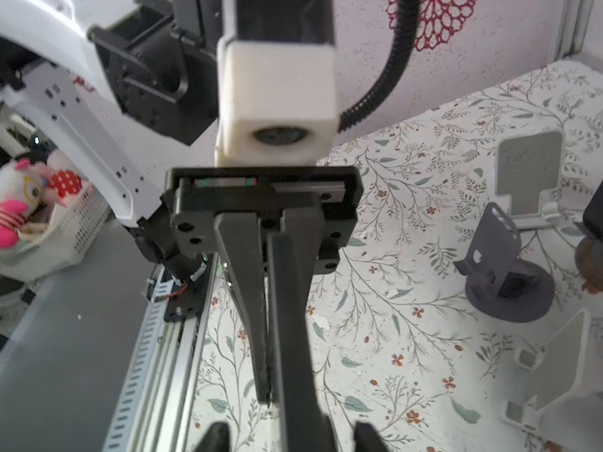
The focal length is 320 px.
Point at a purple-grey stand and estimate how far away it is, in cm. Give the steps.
Location: (520, 298)
Edges: (473, 236), (532, 320)
Size in pixels = √((532 - 473)² + (320 - 236)²) = 103 px
Actual size ≈ 10.3 cm
Distance = focal length × actual size / size in pixels = 320 × 10.3 / 103 = 32.0 cm
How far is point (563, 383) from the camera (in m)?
0.219
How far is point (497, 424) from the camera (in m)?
0.290
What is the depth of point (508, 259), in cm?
29.7
